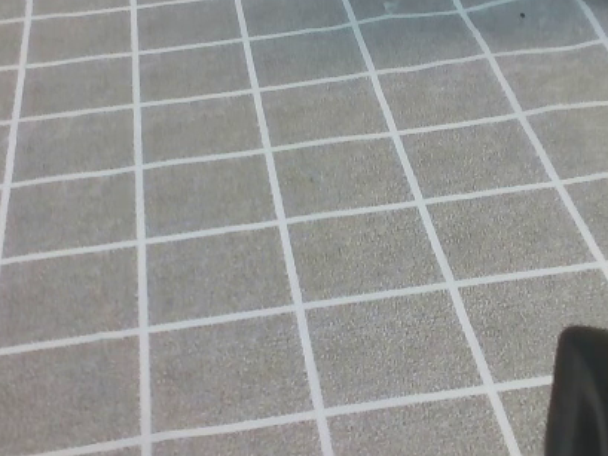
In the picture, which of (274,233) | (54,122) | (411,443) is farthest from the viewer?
(54,122)

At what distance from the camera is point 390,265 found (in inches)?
11.28

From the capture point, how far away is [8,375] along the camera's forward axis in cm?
26.3

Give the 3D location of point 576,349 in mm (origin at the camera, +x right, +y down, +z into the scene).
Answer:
(30, 13, 100)

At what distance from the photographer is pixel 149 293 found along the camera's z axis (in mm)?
283

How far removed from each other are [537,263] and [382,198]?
0.185ft

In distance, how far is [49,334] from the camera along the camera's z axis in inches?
10.75

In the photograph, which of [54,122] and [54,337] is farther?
[54,122]

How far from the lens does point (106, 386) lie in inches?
10.16

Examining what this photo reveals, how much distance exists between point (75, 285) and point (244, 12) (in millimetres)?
168

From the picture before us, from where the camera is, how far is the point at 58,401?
0.26 meters

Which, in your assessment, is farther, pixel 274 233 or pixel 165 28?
pixel 165 28

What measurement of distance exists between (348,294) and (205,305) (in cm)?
4.4

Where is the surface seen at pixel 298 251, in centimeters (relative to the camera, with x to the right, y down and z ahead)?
(-0.2, 0.8, 29.3)

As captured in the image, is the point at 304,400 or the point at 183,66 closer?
the point at 304,400

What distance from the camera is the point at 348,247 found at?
0.29 m

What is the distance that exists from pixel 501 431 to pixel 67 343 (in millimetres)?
128

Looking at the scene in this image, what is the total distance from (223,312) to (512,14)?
0.20 meters

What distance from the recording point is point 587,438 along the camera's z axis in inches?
3.65

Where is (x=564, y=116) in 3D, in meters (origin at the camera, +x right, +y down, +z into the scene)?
(0.096, -0.041, 0.335)

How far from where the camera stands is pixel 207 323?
10.76 inches

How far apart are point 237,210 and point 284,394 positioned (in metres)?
0.08

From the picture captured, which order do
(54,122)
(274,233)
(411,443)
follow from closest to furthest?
1. (411,443)
2. (274,233)
3. (54,122)
